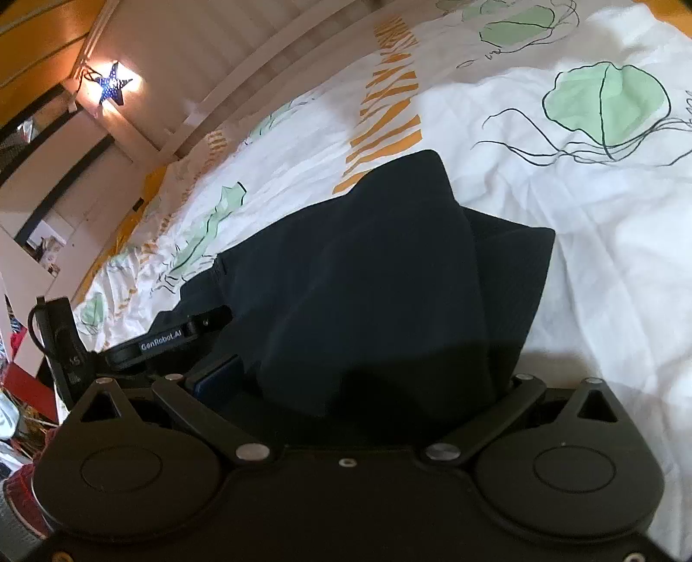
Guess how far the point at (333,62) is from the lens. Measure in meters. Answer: About 0.765 meters.
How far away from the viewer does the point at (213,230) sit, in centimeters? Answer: About 51.7 centimeters.
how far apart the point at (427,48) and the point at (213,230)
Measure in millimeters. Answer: About 465 millimeters.
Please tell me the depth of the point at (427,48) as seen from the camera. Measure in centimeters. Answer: About 39.5 centimeters.
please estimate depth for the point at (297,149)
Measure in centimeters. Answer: About 47.5 centimeters.
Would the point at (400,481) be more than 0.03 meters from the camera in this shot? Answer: Yes.
